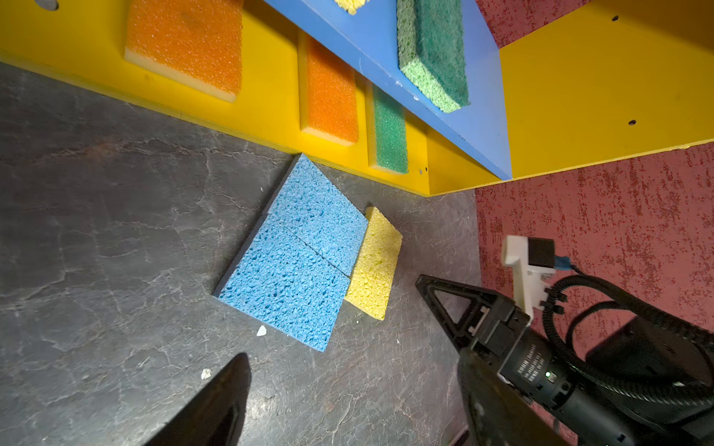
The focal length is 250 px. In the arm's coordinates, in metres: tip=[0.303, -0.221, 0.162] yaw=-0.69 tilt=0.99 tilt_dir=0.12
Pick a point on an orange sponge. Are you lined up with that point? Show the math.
Orange sponge: pixel (182, 34)
Where the gripper would land if it went straight down: (209, 318)
Offset right in the picture ≈ -0.046 m
Offset up in the picture ≈ 0.185 m
Picture right, in the arm's axes = (cos(yaw), sin(yaw)) = (cos(-0.69), sin(-0.69)) = (0.771, -0.637)
Picture up, in the arm's axes = (-sin(yaw), cos(yaw)) = (0.637, 0.771)
Move = offset right × picture right + offset up × picture up = -0.046 × (0.771, -0.637) + 0.185 × (0.637, 0.771) = (0.082, 0.172) m
Goal = tip + move = (0.303, -0.221) + (0.082, 0.172) = (0.385, -0.049) m
Distance to move = √(0.082² + 0.172²) = 0.191 m
Lined up (within 0.02 m)? 0.191 ≥ 0.02, so no
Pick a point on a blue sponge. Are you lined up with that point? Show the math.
Blue sponge: pixel (311, 208)
Where the gripper would land if it went straight down: (209, 318)
Offset right in the picture ≈ 0.083 m
Offset up in the picture ≈ 0.094 m
Picture right, in the arm's axes = (cos(yaw), sin(yaw)) = (cos(-0.69), sin(-0.69)) = (0.771, -0.637)
Picture up, in the arm's axes = (-sin(yaw), cos(yaw)) = (0.637, 0.771)
Move = offset right × picture right + offset up × picture up = 0.083 × (0.771, -0.637) + 0.094 × (0.637, 0.771) = (0.124, 0.020) m
Goal = tip + move = (0.303, -0.221) + (0.124, 0.020) = (0.427, -0.201) m
Distance to move = √(0.124² + 0.020²) = 0.126 m
Lined up (within 0.02 m)? 0.126 ≥ 0.02, so no
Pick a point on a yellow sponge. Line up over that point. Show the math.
Yellow sponge: pixel (373, 273)
Where the gripper would land if it went straight down: (209, 318)
Offset right in the picture ≈ 0.184 m
Offset up in the picture ≈ 0.032 m
Picture right, in the arm's axes = (cos(yaw), sin(yaw)) = (cos(-0.69), sin(-0.69)) = (0.771, -0.637)
Picture up, in the arm's axes = (-sin(yaw), cos(yaw)) = (0.637, 0.771)
Move = offset right × picture right + offset up × picture up = 0.184 × (0.771, -0.637) + 0.032 × (0.637, 0.771) = (0.162, -0.093) m
Goal = tip + move = (0.303, -0.221) + (0.162, -0.093) = (0.465, -0.314) m
Distance to move = √(0.162² + (-0.093)²) = 0.187 m
Already lined up (within 0.02 m)? 0.187 ≥ 0.02, so no
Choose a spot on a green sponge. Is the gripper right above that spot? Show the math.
Green sponge: pixel (388, 157)
Where the gripper would land if it went straight down: (209, 318)
Offset right in the picture ≈ 0.195 m
Offset up in the picture ≈ 0.178 m
Picture right, in the arm's axes = (cos(yaw), sin(yaw)) = (cos(-0.69), sin(-0.69)) = (0.771, -0.637)
Picture up, in the arm's axes = (-sin(yaw), cos(yaw)) = (0.637, 0.771)
Move = offset right × picture right + offset up × picture up = 0.195 × (0.771, -0.637) + 0.178 × (0.637, 0.771) = (0.264, 0.013) m
Goal = tip + move = (0.303, -0.221) + (0.264, 0.013) = (0.567, -0.208) m
Distance to move = √(0.264² + 0.013²) = 0.264 m
Lined up (within 0.02 m)? 0.264 ≥ 0.02, so no
